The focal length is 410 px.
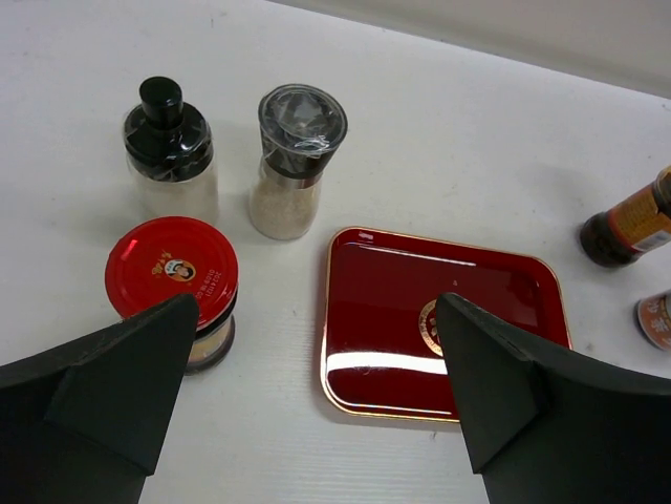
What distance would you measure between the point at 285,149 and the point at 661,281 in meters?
0.475

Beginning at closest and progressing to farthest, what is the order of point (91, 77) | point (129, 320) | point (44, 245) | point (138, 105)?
1. point (129, 320)
2. point (138, 105)
3. point (44, 245)
4. point (91, 77)

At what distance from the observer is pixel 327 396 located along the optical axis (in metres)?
0.316

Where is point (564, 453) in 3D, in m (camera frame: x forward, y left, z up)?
(0.068, -0.040, -0.033)

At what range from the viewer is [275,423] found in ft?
1.034

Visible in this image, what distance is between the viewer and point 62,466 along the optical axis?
0.253ft

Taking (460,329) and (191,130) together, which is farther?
(191,130)

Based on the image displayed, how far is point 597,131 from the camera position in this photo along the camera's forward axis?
570mm

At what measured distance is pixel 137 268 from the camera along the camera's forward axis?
204 mm

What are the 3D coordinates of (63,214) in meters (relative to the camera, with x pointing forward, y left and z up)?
(0.348, 0.227, 0.037)

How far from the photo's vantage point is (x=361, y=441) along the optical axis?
32.4cm

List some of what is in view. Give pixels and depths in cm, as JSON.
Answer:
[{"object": "red-capped jar", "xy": [171, 275], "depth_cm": 20.7}, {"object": "black-capped jar", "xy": [168, 147], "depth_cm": 26.7}, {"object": "grey-capped jar", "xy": [300, 158], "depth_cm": 27.6}, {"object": "white table", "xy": [451, 116], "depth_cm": 51.3}, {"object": "flat red tray", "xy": [398, 284], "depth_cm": 38.8}]

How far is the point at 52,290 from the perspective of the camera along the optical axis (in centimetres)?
32.0

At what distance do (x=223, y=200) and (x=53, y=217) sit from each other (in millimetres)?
143

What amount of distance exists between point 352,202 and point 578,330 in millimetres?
267

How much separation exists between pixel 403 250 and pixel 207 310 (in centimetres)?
24.3

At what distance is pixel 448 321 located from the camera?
5.36 inches

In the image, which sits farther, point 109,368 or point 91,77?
point 91,77
